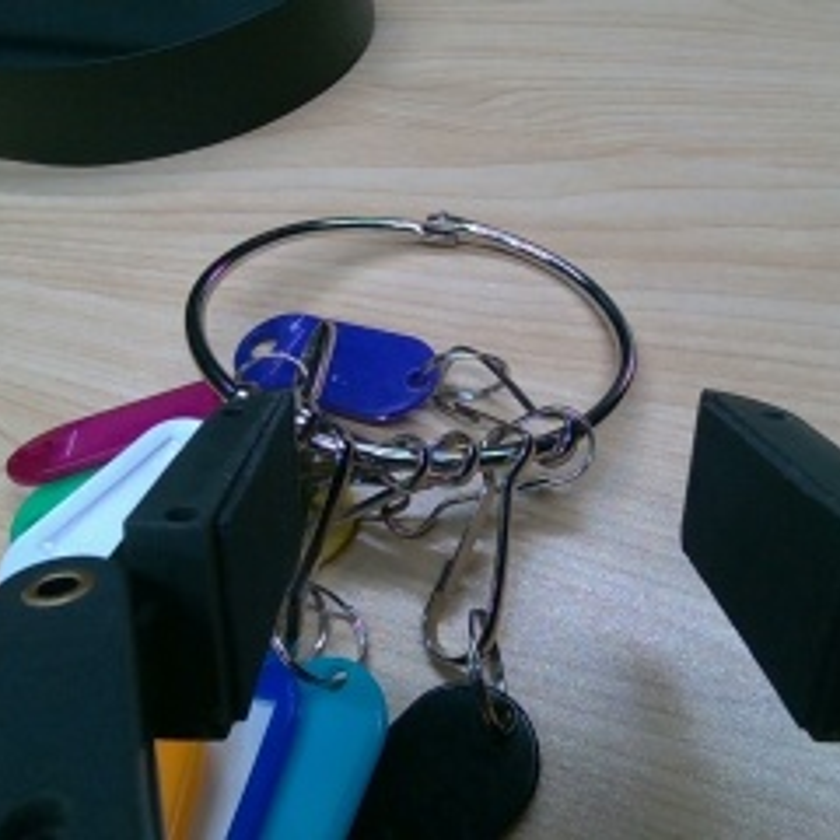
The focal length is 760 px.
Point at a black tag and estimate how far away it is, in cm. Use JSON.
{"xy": [453, 789], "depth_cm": 10.4}
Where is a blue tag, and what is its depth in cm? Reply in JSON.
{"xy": [379, 383], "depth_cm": 15.0}
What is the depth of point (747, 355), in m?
0.156
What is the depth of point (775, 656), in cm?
8.1
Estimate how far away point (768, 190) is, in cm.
18.9
